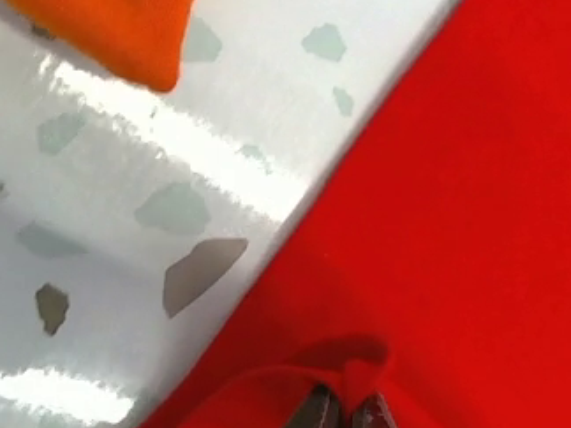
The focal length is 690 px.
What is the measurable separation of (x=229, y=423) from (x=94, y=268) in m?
0.057

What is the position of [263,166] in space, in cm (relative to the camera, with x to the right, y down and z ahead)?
(-0.5, -1.2, 18.3)

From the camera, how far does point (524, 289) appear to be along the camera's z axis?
23.1cm

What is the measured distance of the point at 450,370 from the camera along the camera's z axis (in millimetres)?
227

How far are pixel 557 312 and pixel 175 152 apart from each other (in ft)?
0.497

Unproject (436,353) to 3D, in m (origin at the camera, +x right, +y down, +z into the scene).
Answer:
(0.050, 0.046, 0.223)

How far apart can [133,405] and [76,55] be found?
87mm

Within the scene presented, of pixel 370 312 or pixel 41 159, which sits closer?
pixel 41 159

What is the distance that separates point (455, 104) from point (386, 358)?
8.0 centimetres

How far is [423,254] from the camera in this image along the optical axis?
0.210 metres

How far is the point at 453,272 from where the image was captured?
21.7 centimetres

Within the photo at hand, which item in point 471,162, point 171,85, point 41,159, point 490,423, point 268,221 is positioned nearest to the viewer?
point 171,85

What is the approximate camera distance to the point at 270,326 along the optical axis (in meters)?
0.193

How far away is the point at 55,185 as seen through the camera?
0.165m

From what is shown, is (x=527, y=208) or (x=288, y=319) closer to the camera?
(x=288, y=319)

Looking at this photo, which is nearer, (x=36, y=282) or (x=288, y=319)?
(x=36, y=282)

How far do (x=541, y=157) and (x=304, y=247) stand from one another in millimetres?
87

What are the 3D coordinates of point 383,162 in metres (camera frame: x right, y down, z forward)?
(0.028, -0.014, 0.197)

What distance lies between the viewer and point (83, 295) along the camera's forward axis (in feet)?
0.564

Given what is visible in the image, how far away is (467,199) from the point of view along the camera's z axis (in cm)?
21.1

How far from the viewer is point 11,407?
170 mm

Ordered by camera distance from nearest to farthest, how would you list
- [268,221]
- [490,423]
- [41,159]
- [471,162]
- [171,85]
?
[171,85]
[41,159]
[268,221]
[471,162]
[490,423]
